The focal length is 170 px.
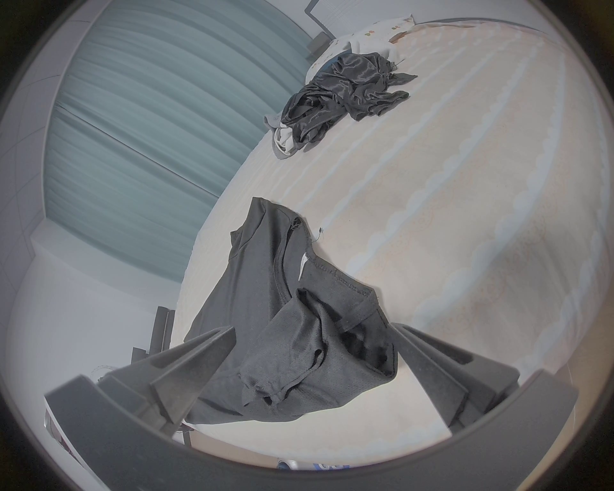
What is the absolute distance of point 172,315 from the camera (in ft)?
5.831

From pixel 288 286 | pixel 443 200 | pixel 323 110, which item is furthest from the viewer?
pixel 323 110

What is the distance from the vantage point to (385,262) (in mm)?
141

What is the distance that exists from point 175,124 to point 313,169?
1549 mm

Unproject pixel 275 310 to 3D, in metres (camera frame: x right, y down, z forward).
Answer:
(-0.043, 0.088, 0.213)

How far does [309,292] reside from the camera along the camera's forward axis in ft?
0.602

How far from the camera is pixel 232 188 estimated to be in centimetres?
97.1

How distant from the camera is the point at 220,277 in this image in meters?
0.438

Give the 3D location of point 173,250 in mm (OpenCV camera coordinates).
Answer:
(-1713, 65, 1779)

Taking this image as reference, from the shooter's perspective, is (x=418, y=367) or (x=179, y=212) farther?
(x=179, y=212)

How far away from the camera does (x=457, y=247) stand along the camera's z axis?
100 millimetres

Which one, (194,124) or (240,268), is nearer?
(240,268)

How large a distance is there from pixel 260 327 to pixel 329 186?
237 millimetres

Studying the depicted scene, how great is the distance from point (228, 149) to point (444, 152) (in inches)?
64.15

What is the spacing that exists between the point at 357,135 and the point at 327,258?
0.223 metres

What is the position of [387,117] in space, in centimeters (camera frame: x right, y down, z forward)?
(13.1, -20.8, 21.2)

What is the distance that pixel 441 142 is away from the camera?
0.135m

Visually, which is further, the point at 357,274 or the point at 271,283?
the point at 271,283

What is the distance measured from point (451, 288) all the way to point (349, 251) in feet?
0.340

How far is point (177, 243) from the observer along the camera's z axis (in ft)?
5.689

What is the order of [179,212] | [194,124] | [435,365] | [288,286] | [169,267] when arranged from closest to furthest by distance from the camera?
[435,365] → [288,286] → [194,124] → [179,212] → [169,267]

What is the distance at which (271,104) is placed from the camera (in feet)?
3.750

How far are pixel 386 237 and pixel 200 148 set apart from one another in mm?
1679
